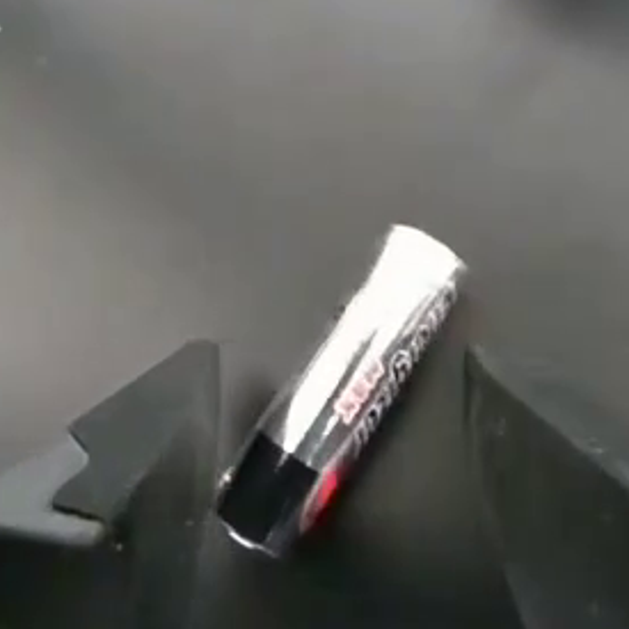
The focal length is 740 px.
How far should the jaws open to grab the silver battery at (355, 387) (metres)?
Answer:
0.013 m.
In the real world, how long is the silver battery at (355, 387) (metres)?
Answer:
0.051 m.
